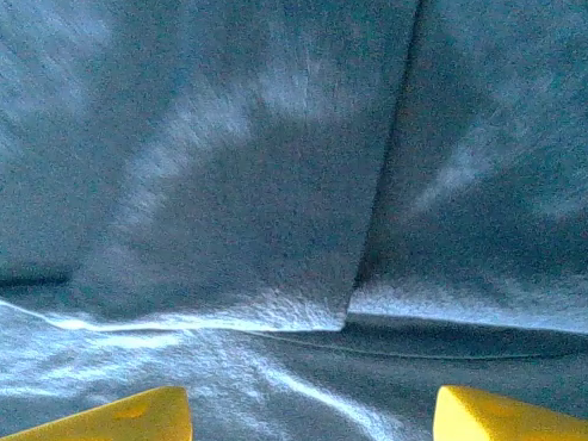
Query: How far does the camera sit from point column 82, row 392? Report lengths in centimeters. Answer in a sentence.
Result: The distance between the lens and point column 82, row 392 is 20.1 centimeters.
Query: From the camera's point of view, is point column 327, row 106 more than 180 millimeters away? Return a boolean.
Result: False
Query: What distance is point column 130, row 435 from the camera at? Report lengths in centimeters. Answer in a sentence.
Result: Seen from the camera, point column 130, row 435 lies at a depth of 7.0 centimeters.
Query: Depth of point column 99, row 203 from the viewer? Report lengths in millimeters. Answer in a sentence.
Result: Point column 99, row 203 lies at roughly 145 millimeters from the camera.
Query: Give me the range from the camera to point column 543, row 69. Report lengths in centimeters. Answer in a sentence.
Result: The range from the camera to point column 543, row 69 is 9.3 centimeters.
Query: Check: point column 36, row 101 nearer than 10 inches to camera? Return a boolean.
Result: True
